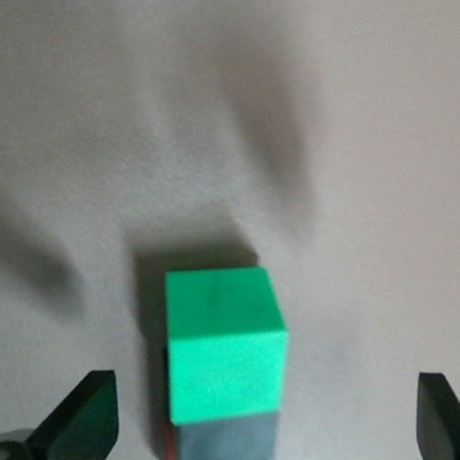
- Can you estimate how wide the green cube actually is?
A: 0.02m
B: 0.03m
- B: 0.03m
